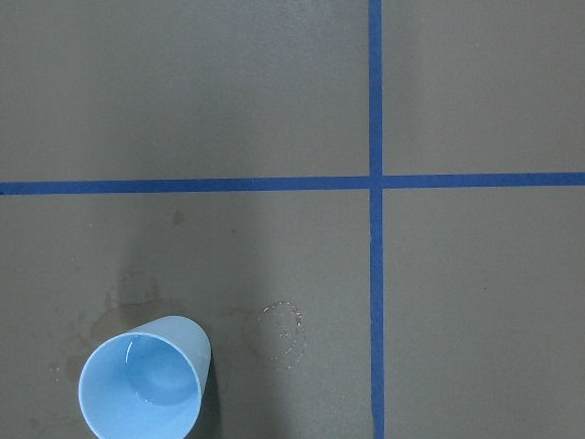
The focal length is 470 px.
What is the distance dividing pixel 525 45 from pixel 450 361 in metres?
0.248

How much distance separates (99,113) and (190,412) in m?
0.233

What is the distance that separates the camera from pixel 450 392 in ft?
1.203

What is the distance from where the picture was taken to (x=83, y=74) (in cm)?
36.1

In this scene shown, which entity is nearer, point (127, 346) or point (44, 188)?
point (127, 346)

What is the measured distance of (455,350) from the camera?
1.197ft

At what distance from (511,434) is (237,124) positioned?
12.68 inches

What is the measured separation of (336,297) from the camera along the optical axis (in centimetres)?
36.5

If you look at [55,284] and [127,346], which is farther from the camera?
[55,284]

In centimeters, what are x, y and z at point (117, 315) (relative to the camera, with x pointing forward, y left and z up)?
(37.1, 14.0, -7.6)

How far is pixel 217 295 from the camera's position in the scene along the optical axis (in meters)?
0.368

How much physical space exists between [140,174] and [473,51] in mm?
273

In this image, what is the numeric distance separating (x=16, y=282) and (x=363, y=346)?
28.1 centimetres

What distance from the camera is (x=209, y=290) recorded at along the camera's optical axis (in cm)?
36.8

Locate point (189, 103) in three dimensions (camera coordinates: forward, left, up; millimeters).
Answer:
(360, 81, 90)

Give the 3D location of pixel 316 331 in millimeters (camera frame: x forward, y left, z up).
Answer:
(367, -19, -88)

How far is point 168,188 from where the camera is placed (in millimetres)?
364

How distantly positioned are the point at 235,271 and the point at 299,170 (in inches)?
3.70

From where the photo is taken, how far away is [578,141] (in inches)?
13.92

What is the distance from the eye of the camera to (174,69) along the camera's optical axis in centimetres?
35.9
